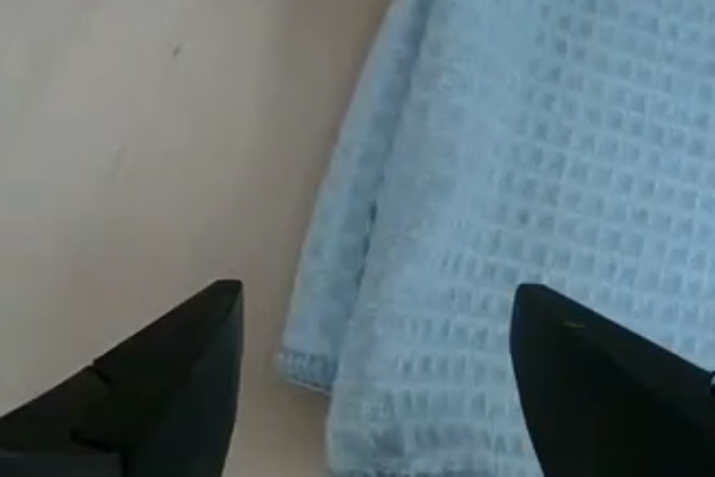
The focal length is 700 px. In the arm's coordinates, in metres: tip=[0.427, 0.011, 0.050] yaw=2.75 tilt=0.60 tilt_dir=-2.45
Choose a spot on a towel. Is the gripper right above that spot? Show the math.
Towel: pixel (638, 168)
Where the gripper would land: (296, 318)
Error right in the picture ≈ 0.088 m
Error up in the picture ≈ 0.038 m
Picture right, in the arm's axes = (cos(yaw), sin(yaw)) = (cos(2.75), sin(2.75)) = (-0.924, 0.382)
Picture up, in the arm's axes = (-sin(yaw), cos(yaw)) = (-0.382, -0.924)
Move = error right × picture right + error up × picture up = 0.088 × (-0.924, 0.382) + 0.038 × (-0.382, -0.924) = (-0.096, -0.001) m
Target = tip + move = (0.427, 0.011) + (-0.096, -0.001) = (0.331, 0.010) m
Length of the move = √((-0.096)² + (-0.001)²) = 0.096 m
Lined up (within 0.02 m)? 0.096 ≥ 0.02, so no
